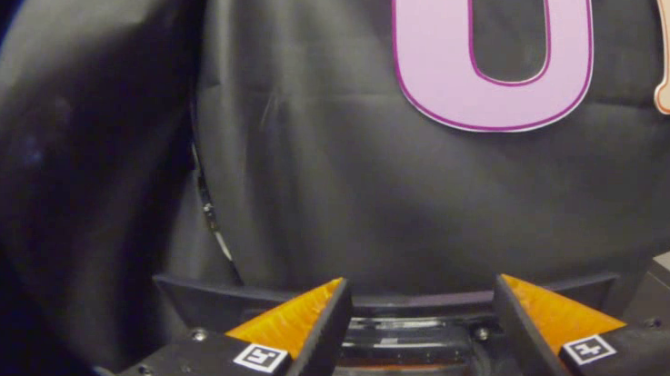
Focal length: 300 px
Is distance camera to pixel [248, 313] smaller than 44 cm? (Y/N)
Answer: Y
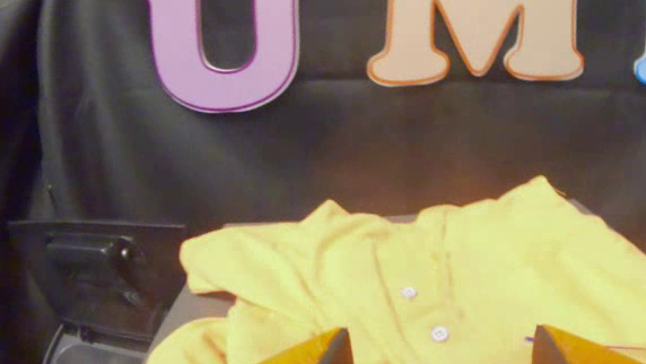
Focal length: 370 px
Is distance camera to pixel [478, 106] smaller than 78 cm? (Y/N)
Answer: Y
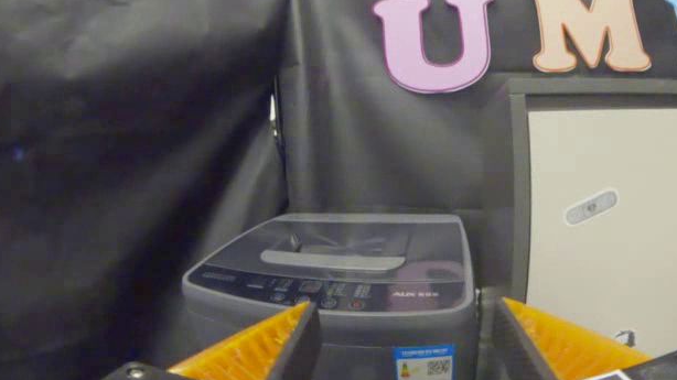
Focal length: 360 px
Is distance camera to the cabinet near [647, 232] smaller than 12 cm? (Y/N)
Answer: N
